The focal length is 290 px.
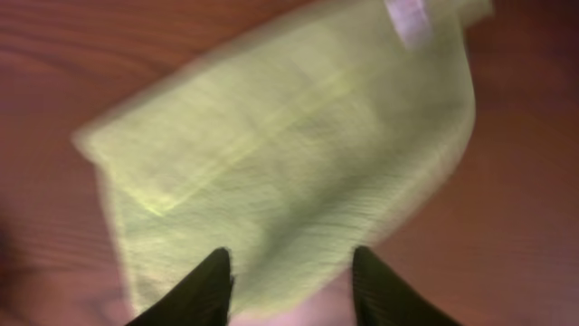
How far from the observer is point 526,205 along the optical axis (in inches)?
8.56

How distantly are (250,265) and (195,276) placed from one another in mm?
190

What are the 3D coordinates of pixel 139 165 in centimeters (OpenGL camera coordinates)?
(-13.0, -0.3, -25.9)

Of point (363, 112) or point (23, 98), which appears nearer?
point (363, 112)

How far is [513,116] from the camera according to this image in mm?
213

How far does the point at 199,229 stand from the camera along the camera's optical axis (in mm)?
257

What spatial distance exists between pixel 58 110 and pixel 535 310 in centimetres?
43.2

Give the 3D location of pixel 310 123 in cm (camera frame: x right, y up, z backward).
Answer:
(1.9, 3.0, -23.4)

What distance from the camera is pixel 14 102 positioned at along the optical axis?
27.1cm

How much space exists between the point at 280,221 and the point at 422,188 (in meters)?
0.115

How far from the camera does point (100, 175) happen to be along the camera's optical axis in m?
0.265

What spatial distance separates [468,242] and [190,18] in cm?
28.4

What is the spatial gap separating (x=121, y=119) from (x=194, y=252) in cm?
13.4

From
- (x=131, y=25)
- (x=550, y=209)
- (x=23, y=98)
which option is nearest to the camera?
(x=550, y=209)

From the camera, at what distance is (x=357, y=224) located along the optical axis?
9.32 inches

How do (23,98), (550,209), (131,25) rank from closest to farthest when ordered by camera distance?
(550,209), (131,25), (23,98)

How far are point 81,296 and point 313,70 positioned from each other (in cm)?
30.2

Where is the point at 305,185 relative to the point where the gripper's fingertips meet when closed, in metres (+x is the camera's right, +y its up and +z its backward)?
(0.015, 0.016, -0.145)

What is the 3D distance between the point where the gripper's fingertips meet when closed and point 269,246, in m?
0.160

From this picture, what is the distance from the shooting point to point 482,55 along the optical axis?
21.2cm

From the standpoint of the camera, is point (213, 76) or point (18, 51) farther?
point (18, 51)

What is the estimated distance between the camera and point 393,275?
72 mm

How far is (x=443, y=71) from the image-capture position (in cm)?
21.6

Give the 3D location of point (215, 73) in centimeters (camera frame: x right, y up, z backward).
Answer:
(-5.8, 7.2, -24.1)

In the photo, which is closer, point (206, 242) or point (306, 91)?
point (306, 91)

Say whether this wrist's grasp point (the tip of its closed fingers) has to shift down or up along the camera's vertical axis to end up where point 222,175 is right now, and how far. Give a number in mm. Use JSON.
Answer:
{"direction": "up", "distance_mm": 23}

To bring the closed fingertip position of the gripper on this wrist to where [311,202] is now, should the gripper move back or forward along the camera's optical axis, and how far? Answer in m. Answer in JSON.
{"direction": "forward", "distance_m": 0.146}
